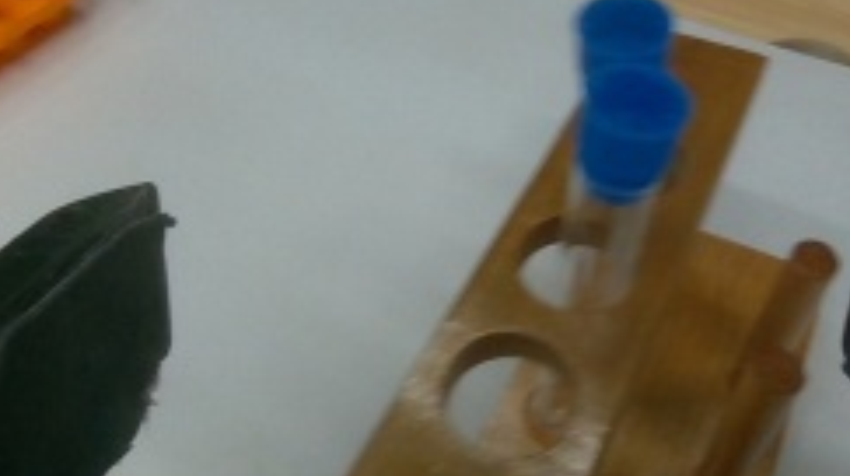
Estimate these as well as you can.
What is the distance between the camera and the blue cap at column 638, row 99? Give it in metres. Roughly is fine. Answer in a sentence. The blue cap at column 638, row 99 is at a depth of 0.12 metres.
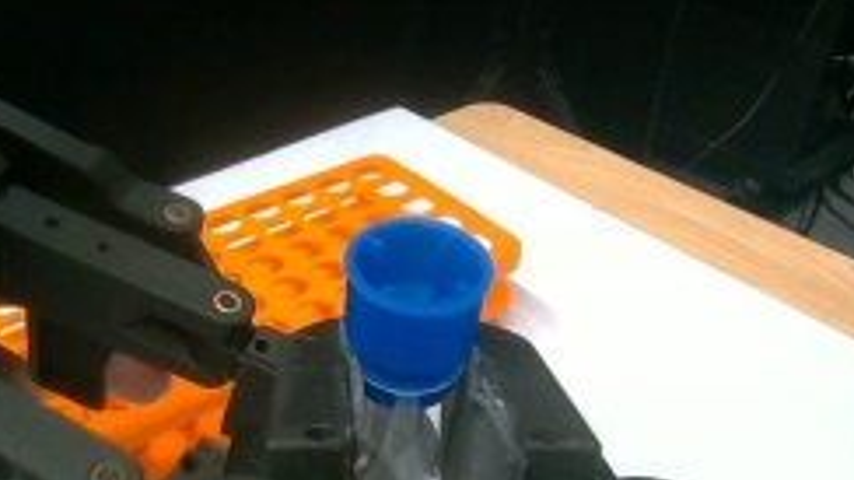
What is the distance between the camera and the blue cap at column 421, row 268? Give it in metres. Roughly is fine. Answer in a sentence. The blue cap at column 421, row 268 is at a depth of 0.08 metres.
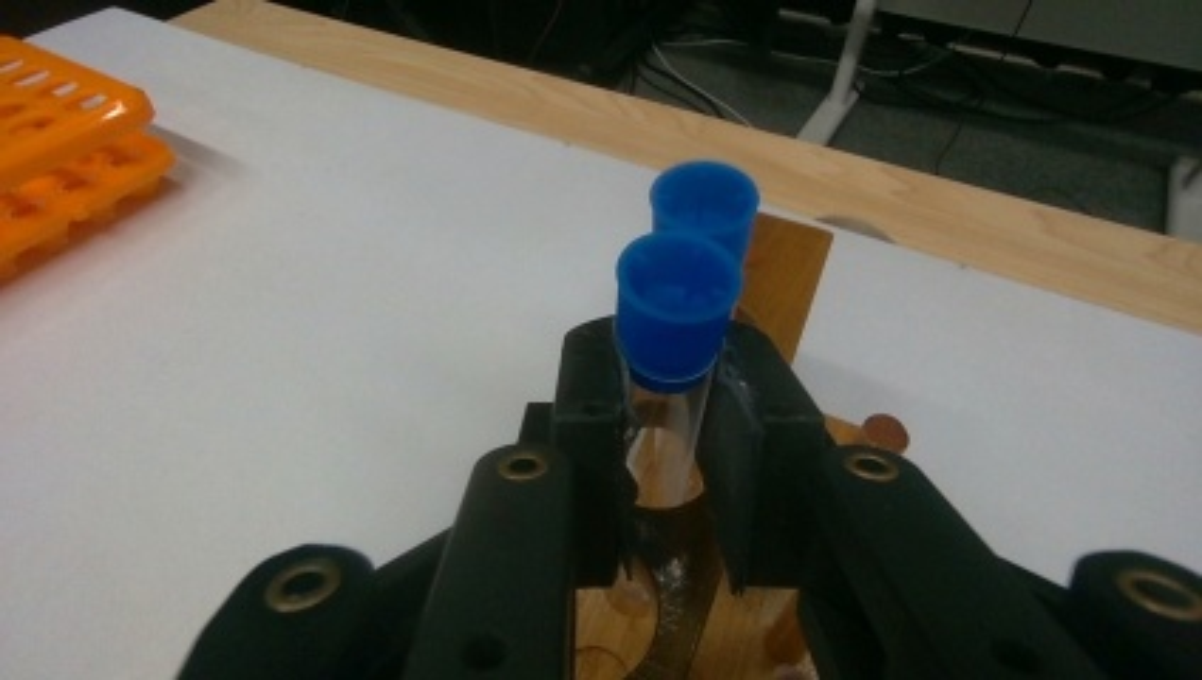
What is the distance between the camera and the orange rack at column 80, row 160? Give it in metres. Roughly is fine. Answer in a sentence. The orange rack at column 80, row 160 is at a depth of 0.27 metres.
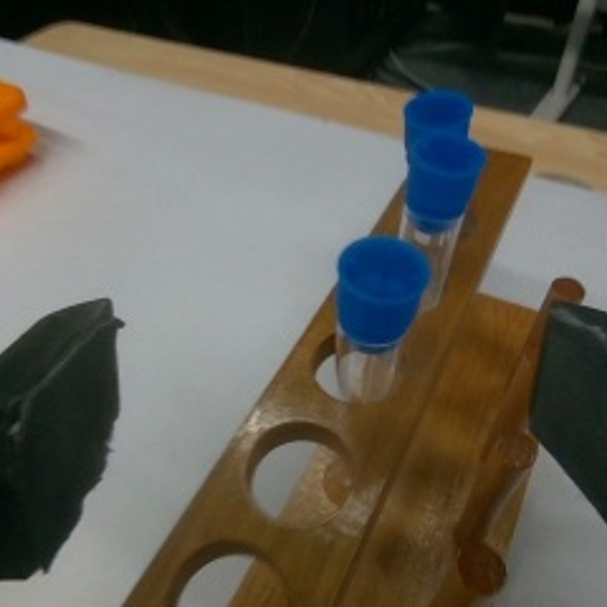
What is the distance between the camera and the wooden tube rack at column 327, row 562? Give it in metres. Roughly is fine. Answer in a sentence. The wooden tube rack at column 327, row 562 is at a depth of 0.10 metres.
